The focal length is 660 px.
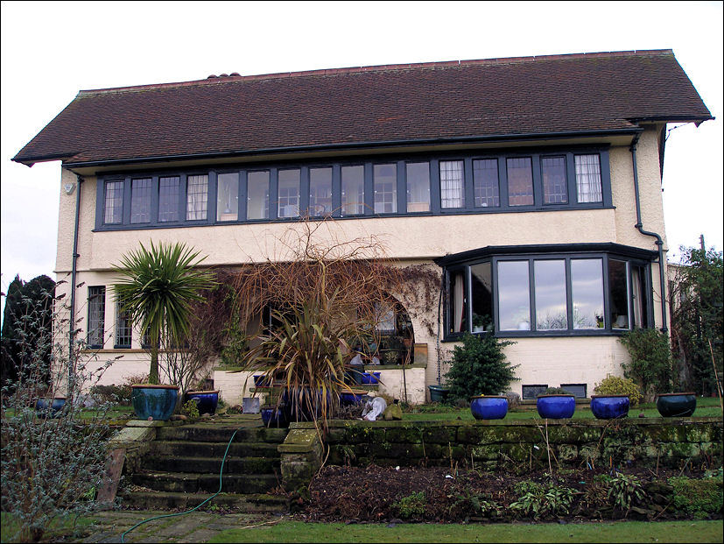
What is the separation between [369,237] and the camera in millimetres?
15688

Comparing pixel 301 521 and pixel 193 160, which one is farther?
pixel 193 160

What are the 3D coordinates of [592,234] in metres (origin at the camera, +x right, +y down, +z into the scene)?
(5.19, -0.85, 14.98)

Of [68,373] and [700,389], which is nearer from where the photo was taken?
[68,373]

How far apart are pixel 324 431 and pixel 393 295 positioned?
23.5 feet

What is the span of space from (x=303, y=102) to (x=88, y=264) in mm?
7210

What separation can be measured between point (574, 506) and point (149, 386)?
6027 mm

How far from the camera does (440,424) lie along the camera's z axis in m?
8.64

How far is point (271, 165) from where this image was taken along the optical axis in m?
16.5

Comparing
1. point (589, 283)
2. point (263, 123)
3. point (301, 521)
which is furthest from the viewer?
point (263, 123)

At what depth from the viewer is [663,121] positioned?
1511cm

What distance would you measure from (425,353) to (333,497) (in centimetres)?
782

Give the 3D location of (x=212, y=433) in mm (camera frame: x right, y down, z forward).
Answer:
(-2117, 2278, 9398)

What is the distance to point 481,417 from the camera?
8.74 metres

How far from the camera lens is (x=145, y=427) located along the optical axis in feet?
30.7

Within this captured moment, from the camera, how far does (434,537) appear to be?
634 cm

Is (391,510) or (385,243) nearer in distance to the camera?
(391,510)

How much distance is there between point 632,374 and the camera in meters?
13.8

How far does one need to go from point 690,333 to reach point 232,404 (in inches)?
402

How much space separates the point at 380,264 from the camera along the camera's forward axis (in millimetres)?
15305

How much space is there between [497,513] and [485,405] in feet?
5.93

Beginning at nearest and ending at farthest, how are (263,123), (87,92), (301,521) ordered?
(301,521) < (263,123) < (87,92)

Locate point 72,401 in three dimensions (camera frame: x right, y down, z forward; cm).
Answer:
(-317, 142, 727)
